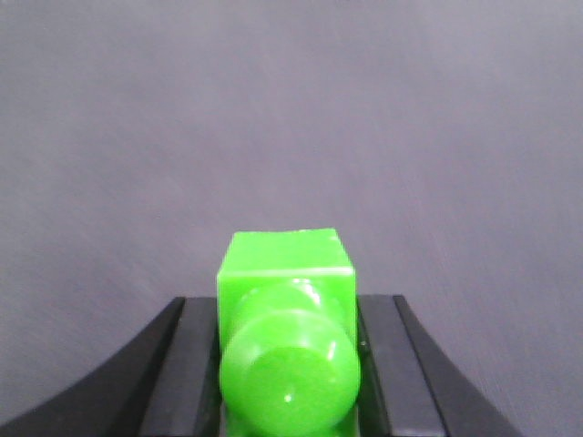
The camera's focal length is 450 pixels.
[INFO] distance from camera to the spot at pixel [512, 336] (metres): 0.30
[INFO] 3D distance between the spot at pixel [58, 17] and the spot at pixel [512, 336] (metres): 0.57
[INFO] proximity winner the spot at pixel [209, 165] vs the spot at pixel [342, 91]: spot at pixel [209, 165]
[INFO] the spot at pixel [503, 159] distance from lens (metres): 0.42
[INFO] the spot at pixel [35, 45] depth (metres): 0.50
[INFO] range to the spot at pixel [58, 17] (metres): 0.54
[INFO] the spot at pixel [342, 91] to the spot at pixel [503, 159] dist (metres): 0.17
